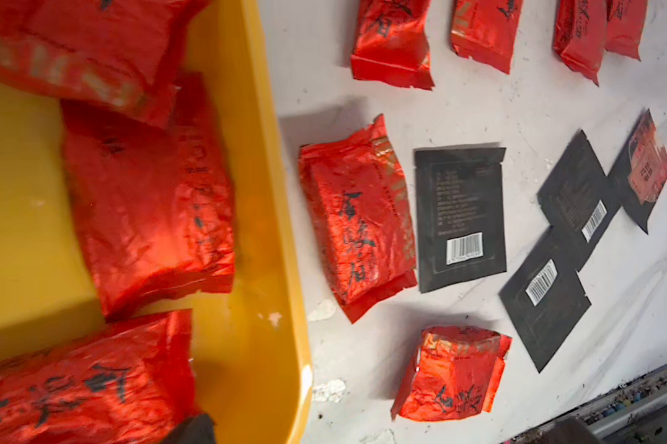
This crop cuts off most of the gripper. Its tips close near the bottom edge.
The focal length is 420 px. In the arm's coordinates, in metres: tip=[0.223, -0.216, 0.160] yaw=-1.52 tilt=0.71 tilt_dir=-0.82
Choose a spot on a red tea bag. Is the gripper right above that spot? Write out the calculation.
Red tea bag: at (353, 176)
Going straight down, the gripper lands at: (239, 308)
Offset right in the image ~ 0.056 m
Offset up in the image ~ 0.060 m
Image right, in the arm's axes = (cos(yaw), sin(yaw)) = (cos(-1.52), sin(-1.52)) = (0.051, -0.999)
Image up, in the arm's axes = (-sin(yaw), cos(yaw)) = (0.999, 0.051)
Move = offset right * image right + offset up * image up = 0.056 * (0.051, -0.999) + 0.060 * (0.999, 0.051) = (0.063, -0.053) m
Target = tip + move = (0.223, -0.216) + (0.063, -0.053) = (0.286, -0.269) m
Length of the move = sqrt(0.063**2 + (-0.053)**2) = 0.082 m
Lined up (within 0.02 m)? 0.082 >= 0.02, so no
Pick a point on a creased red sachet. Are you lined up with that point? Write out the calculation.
Creased red sachet: at (455, 370)
Going straight down, the gripper lands at: (239, 308)
Offset right in the image ~ 0.129 m
Offset up in the image ~ -0.055 m
Image right, in the arm's axes = (cos(yaw), sin(yaw)) = (cos(-1.52), sin(-1.52)) = (0.051, -0.999)
Image up, in the arm's axes = (-sin(yaw), cos(yaw)) = (0.999, 0.051)
Move = offset right * image right + offset up * image up = 0.129 * (0.051, -0.999) + (-0.055) * (0.999, 0.051) = (-0.048, -0.132) m
Target = tip + move = (0.223, -0.216) + (-0.048, -0.132) = (0.175, -0.348) m
Length of the move = sqrt((-0.048)**2 + (-0.132)**2) = 0.140 m
Lined up (within 0.02 m)? 0.140 >= 0.02, so no
